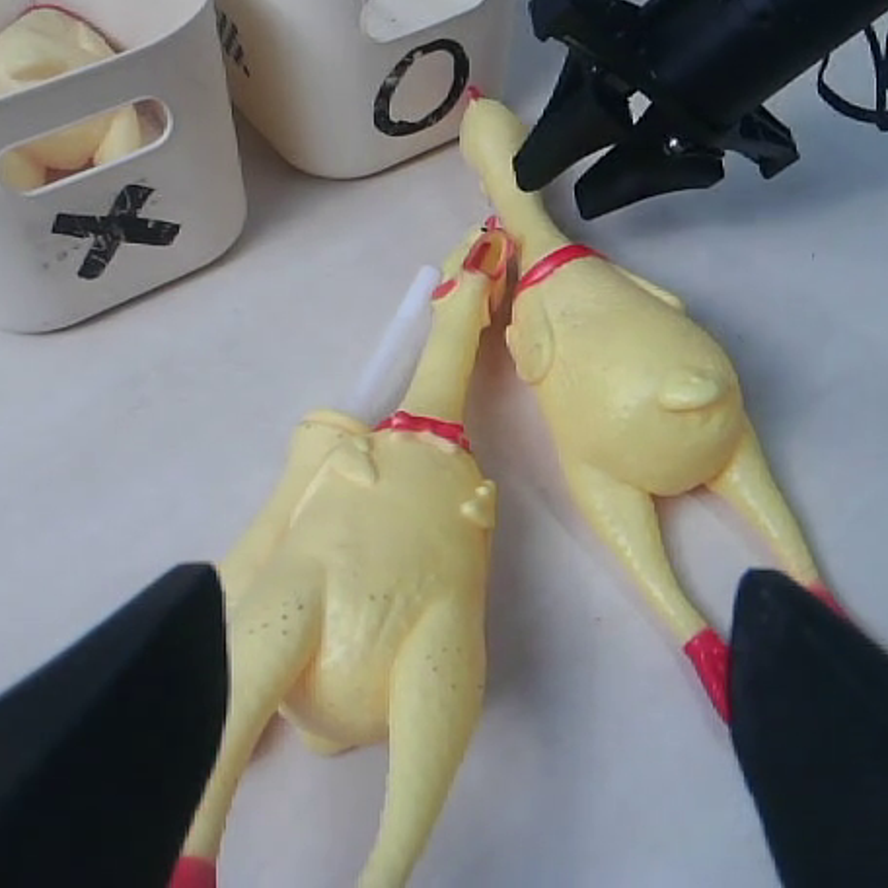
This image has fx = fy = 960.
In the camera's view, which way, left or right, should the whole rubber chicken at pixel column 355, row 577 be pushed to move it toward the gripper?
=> Right
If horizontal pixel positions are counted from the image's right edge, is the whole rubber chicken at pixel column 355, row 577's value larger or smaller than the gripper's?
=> Larger
